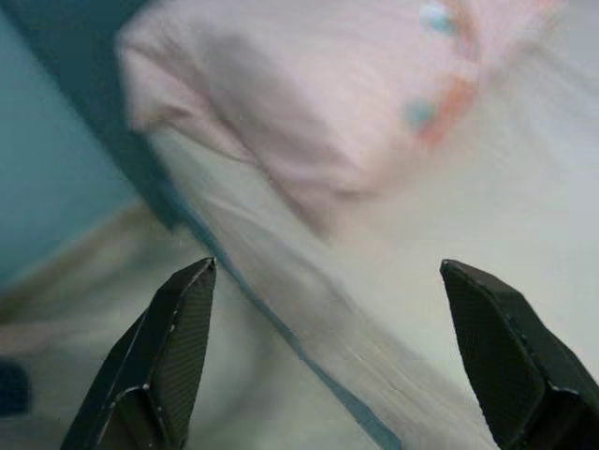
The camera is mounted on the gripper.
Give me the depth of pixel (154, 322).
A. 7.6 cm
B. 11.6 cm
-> A
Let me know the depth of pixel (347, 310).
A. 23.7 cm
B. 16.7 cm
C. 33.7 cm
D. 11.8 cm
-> C
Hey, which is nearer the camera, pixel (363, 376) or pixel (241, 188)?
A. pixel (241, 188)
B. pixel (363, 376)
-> B
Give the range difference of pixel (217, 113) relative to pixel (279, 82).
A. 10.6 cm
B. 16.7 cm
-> A
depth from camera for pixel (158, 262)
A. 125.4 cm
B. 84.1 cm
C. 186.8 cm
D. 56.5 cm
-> B
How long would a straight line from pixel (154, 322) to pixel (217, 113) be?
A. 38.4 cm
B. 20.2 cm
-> A
